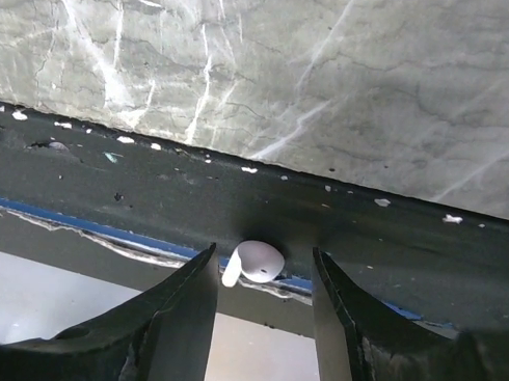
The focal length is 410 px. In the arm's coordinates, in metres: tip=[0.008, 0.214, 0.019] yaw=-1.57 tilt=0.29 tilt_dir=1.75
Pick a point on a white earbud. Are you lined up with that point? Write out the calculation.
White earbud: pixel (258, 261)
Going straight down, the gripper lands at: (265, 252)
Error right in the image ≈ -0.002 m
Error up in the image ≈ -0.004 m
Image right, in the arm's axes = (cos(yaw), sin(yaw)) = (cos(-1.57), sin(-1.57)) = (0.001, -1.000)
Image up, in the arm's axes = (-sin(yaw), cos(yaw)) = (1.000, 0.001)
Move = error right * image right + error up * image up = -0.002 * (0.001, -1.000) + (-0.004) * (1.000, 0.001) = (-0.004, 0.002) m
New position = tip + move = (0.008, 0.214) + (-0.004, 0.002) = (0.004, 0.216) m
Length of the move = sqrt((-0.004)^2 + 0.002^2) = 0.004 m
Lined up (within 0.02 m)? 0.004 < 0.02, so yes
